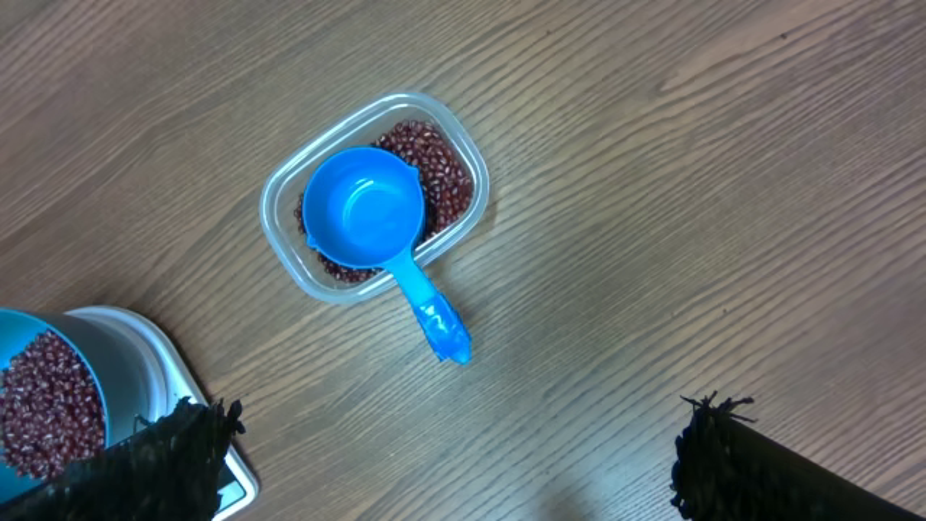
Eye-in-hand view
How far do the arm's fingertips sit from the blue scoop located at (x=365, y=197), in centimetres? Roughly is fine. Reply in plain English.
The Euclidean distance from the gripper fingertips to the blue scoop located at (x=365, y=197) is 30 cm.
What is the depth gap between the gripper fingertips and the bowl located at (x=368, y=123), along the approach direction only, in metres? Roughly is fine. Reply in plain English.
In the gripper's forward direction, the gap from the tips to the bowl located at (x=368, y=123) measures 0.29 m.
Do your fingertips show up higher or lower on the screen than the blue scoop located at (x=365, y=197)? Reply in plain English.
The fingertips are lower in the photo.
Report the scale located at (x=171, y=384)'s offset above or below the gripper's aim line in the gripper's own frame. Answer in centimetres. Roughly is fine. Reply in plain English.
The up/down move of the end effector in its own frame that lines it up with the scale located at (x=171, y=384) is 19 cm down.
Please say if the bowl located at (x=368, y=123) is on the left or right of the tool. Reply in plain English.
Measured against the claw, the bowl located at (x=368, y=123) lies left.
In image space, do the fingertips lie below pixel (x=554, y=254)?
Yes.
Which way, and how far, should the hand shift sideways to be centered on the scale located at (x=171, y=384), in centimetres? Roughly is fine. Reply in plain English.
The left/right gap between the gripper fingers and the scale located at (x=171, y=384) measures 25 cm left.
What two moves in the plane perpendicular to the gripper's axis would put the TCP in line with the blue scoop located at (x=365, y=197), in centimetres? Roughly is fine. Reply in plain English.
Aligning the claw with the blue scoop located at (x=365, y=197) in the gripper's frame takes 8 cm left and 4 cm down.
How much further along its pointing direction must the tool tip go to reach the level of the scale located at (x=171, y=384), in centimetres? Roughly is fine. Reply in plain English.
The approach depth from the fingertips to the scale located at (x=171, y=384) is about 24 cm.
